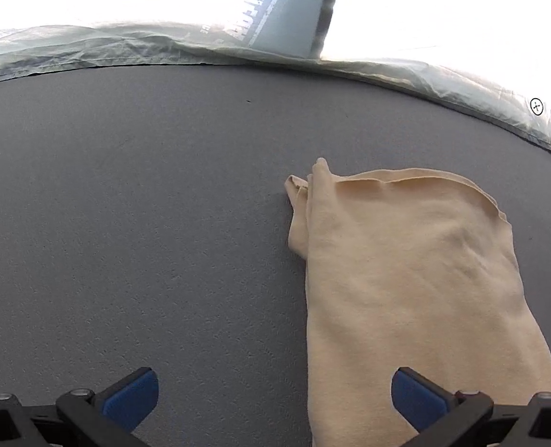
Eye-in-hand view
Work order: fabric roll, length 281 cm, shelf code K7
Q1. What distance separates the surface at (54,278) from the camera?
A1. roughly 215 mm

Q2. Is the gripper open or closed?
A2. It is open.

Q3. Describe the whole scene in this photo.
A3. A piece of beige fabric with folded edges lies on the right side of a dark grey surface. Clear, wrinkled plastic runs along the far edge, with a bright white area behind it. Two black gripper fingers with blue pads reach in from the bottom corners.

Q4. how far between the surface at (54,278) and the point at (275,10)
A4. roughly 358 mm

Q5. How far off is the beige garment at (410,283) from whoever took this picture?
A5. roughly 201 mm

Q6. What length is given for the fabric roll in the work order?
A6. The length given is 281 cm.

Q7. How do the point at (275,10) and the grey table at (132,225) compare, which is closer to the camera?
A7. the grey table

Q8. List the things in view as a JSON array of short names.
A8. ["beige fabric", "dark grey surface", "clear plastic sheeting", "black gripper fingers with blue pads"]

